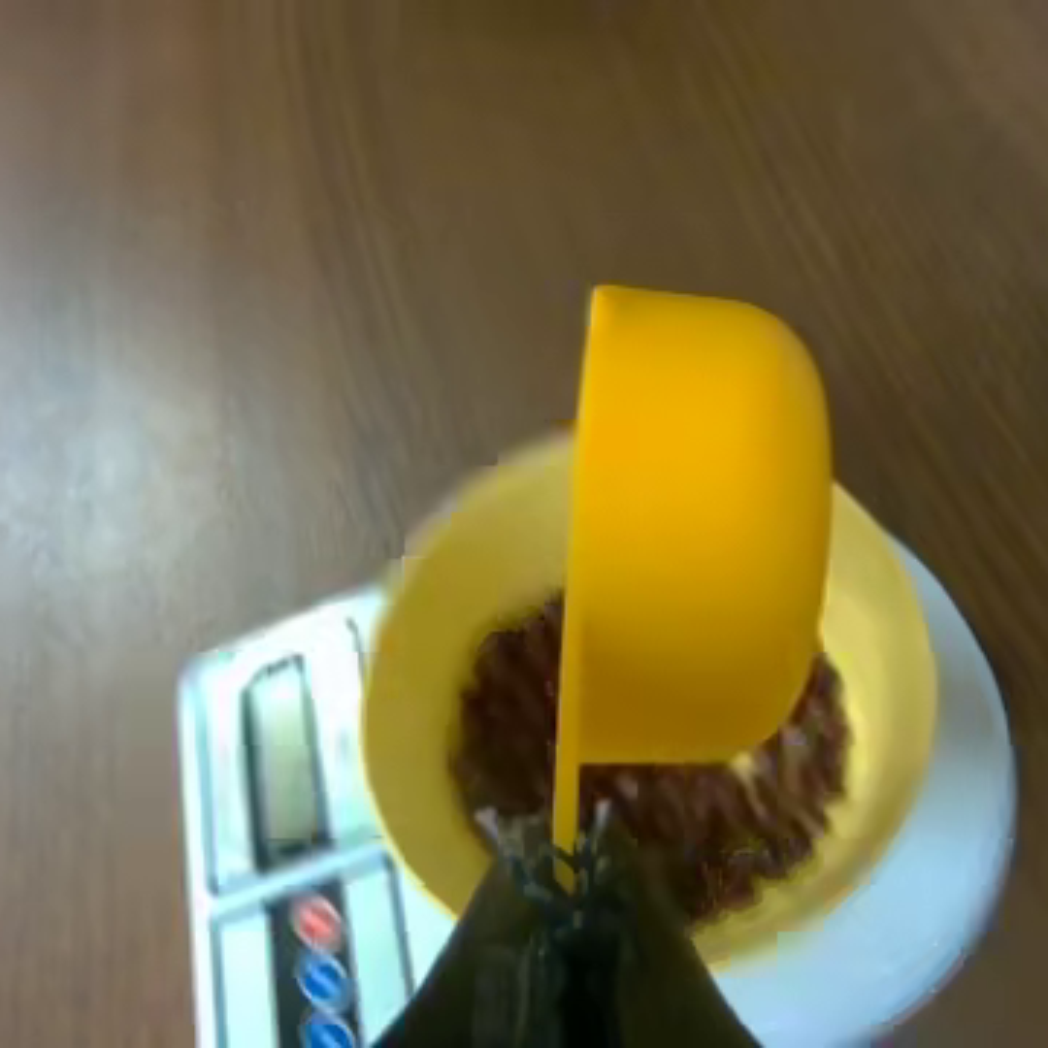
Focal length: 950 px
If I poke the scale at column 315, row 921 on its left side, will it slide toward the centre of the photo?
yes
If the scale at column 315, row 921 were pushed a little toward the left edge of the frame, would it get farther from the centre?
yes
